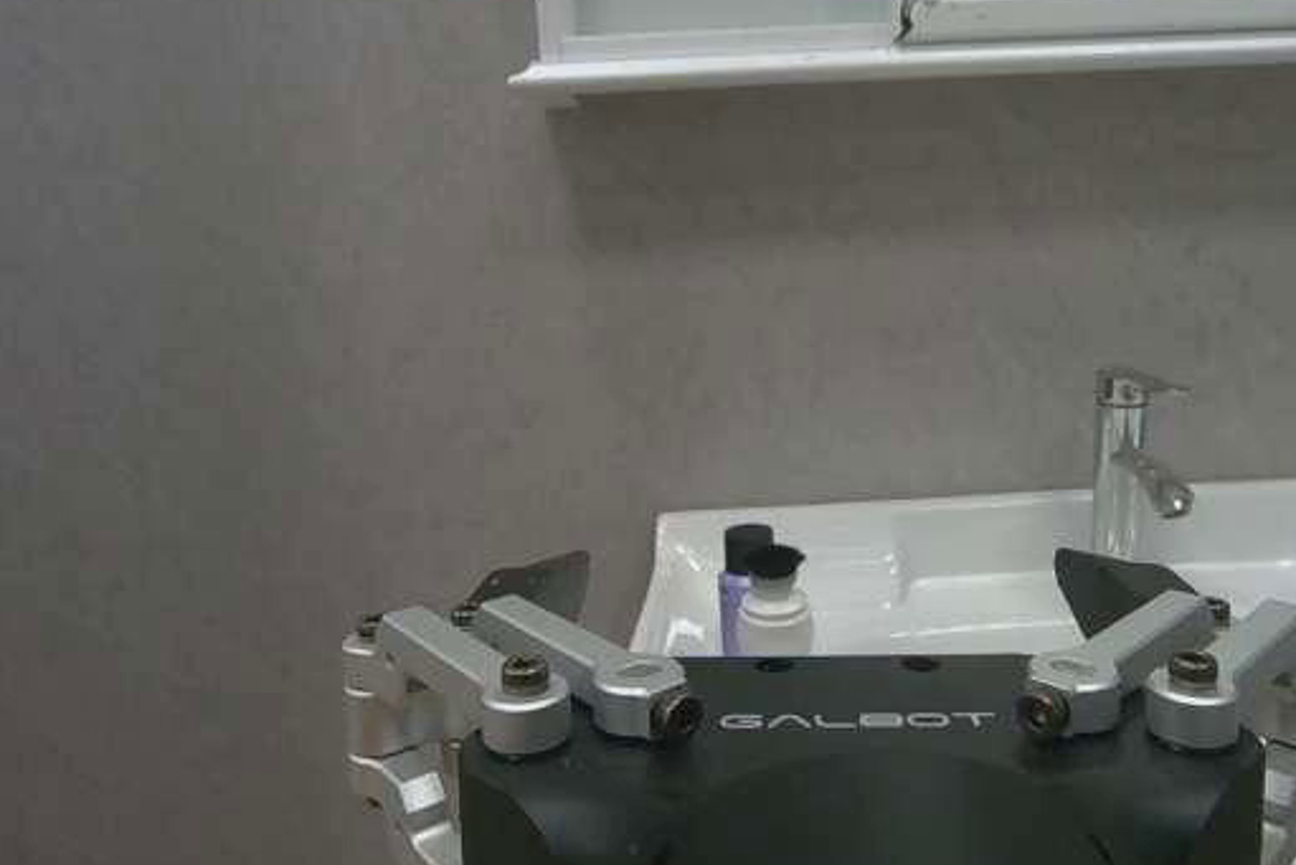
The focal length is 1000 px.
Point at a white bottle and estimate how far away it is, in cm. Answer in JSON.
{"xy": [777, 617], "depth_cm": 55.8}
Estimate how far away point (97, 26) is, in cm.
83.5
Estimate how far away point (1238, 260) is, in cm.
89.4
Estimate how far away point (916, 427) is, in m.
0.908
